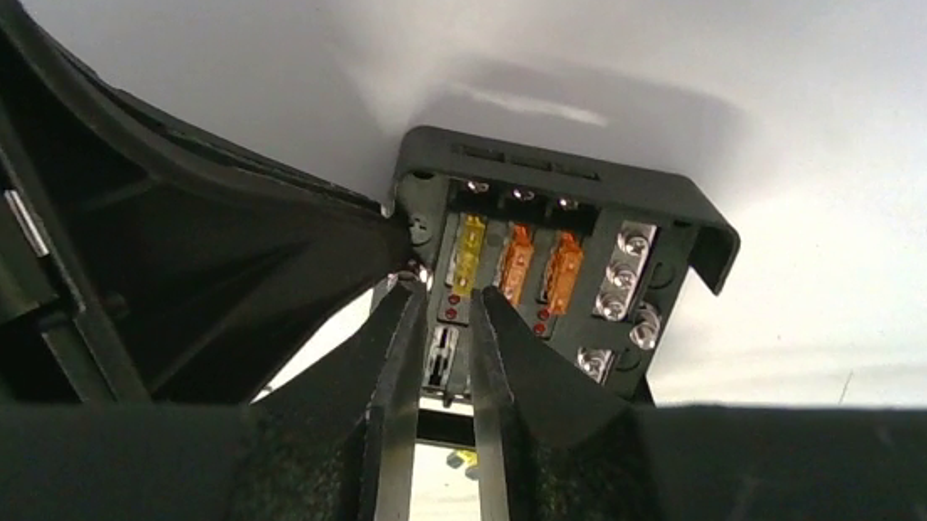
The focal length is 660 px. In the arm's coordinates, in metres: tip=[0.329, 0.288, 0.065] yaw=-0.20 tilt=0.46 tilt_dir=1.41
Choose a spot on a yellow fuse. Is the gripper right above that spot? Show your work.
Yellow fuse: at (471, 246)
Going straight down, the gripper lands at: (438, 255)
Offset right in the picture ≈ 0.008 m
Offset up in the picture ≈ 0.004 m
Picture right, in the arm's axes = (cos(yaw), sin(yaw)) = (cos(-0.20), sin(-0.20)) = (0.980, -0.199)
Picture up, in the arm's axes = (-sin(yaw), cos(yaw)) = (0.199, 0.980)
Move = offset right · picture right + offset up · picture up = 0.008 · (0.980, -0.199) + 0.004 · (0.199, 0.980) = (0.009, 0.002) m
Target = tip + move = (0.329, 0.288) + (0.009, 0.002) = (0.338, 0.290) m
Distance to move = √(0.009² + 0.002²) = 0.009 m
Lined up (within 0.02 m)? 0.009 < 0.02, so yes
